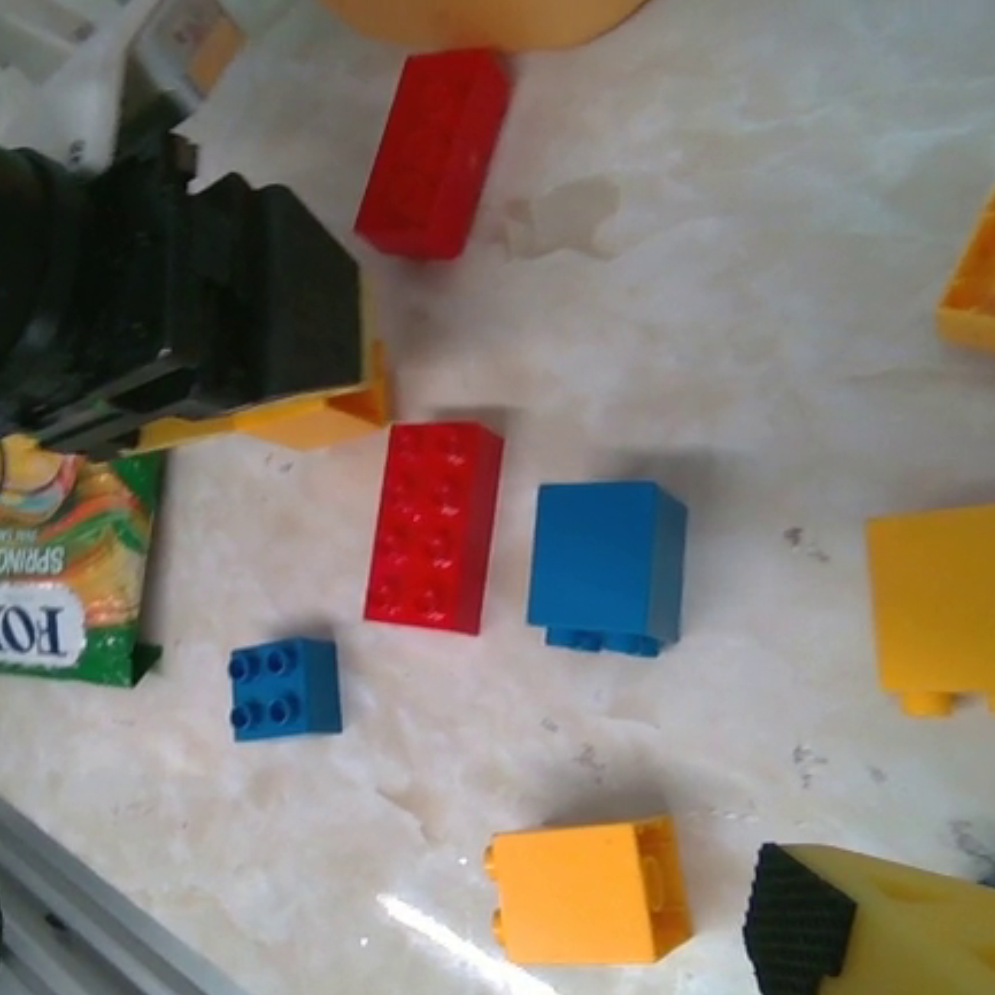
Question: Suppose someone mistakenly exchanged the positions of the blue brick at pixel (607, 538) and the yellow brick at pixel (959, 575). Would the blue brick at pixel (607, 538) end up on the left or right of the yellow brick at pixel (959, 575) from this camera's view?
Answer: right

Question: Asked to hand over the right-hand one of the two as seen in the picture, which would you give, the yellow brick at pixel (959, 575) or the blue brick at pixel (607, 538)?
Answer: the yellow brick

